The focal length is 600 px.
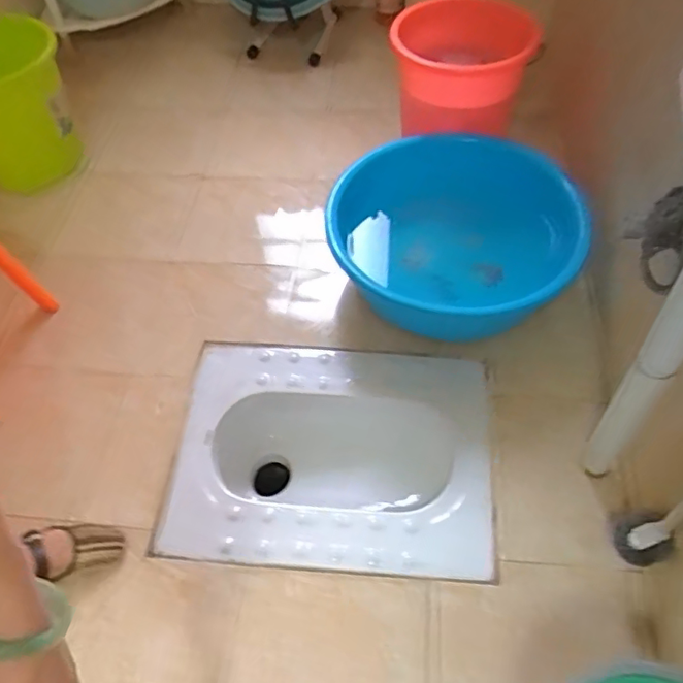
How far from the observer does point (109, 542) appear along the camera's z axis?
3.135 ft

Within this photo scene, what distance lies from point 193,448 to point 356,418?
30.3 cm

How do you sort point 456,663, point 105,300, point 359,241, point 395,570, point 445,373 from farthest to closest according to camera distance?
point 359,241 > point 105,300 > point 445,373 > point 395,570 > point 456,663

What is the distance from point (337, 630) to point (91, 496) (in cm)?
47.4

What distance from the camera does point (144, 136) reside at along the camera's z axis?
1.650 metres

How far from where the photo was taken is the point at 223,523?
3.248 feet

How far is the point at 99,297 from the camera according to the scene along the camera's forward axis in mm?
1293

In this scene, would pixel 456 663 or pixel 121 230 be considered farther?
pixel 121 230

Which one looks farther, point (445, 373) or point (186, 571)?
point (445, 373)

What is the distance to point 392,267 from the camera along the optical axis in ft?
4.416

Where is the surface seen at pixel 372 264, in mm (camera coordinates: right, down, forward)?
(74, -180, 1412)

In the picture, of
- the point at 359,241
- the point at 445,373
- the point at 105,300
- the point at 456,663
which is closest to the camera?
the point at 456,663

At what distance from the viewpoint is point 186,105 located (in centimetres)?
166.8

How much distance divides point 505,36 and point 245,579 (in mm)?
1145

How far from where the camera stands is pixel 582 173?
5.485 feet

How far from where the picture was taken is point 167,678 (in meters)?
0.854

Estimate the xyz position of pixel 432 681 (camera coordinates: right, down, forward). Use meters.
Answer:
(0.125, 0.465, 0.823)

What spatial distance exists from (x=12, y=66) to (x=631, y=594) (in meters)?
1.565

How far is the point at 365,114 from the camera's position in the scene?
163.1cm

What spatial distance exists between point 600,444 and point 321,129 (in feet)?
3.671

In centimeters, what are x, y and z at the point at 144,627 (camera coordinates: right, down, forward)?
(-28.7, 41.8, 87.7)

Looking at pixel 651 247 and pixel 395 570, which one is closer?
pixel 651 247

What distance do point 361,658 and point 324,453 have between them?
1.317 ft
